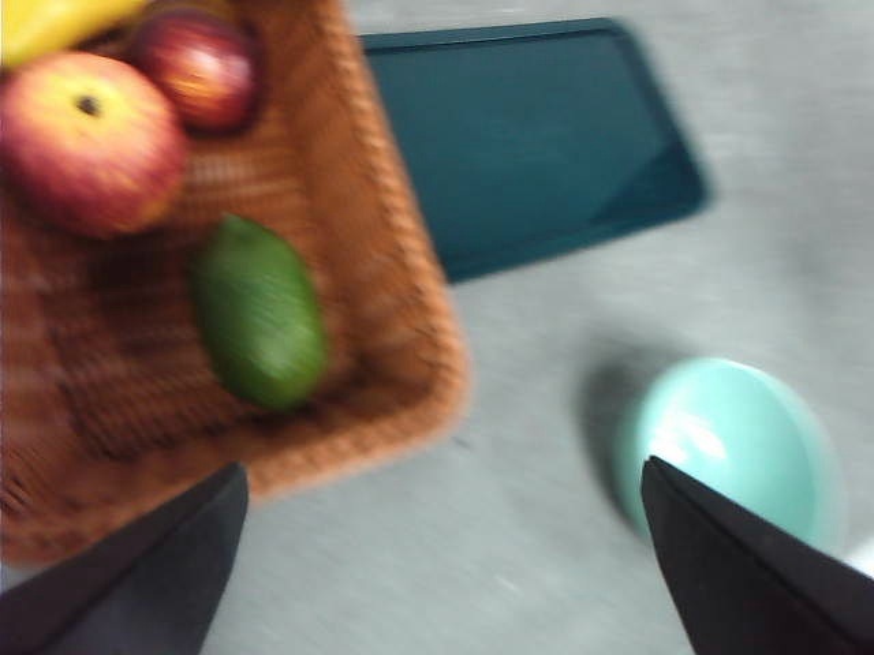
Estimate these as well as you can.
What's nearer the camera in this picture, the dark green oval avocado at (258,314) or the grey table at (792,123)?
The dark green oval avocado.
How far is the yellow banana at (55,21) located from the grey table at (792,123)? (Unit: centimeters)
51.8 cm.
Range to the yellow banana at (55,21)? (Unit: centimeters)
27.0 cm.
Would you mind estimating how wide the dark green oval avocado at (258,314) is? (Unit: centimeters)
5.0 cm.
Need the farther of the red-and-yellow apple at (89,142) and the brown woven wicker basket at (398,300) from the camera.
The brown woven wicker basket.
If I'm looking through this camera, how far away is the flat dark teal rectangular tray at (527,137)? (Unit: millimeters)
410 mm.
